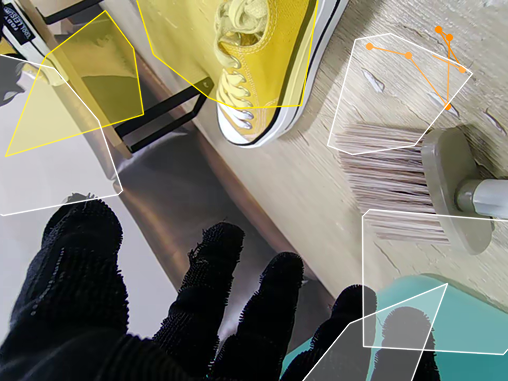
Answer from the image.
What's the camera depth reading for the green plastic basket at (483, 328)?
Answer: 183 mm
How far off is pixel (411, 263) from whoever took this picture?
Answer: 250 mm
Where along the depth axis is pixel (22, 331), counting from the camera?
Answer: 52 mm
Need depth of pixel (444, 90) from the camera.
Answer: 152 mm
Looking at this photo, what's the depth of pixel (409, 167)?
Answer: 174 mm
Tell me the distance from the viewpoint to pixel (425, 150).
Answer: 149 mm
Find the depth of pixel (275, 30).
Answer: 161 mm
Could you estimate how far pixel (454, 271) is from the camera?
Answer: 212 mm
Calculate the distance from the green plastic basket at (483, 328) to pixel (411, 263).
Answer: 72 mm
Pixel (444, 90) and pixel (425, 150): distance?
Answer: 32 mm
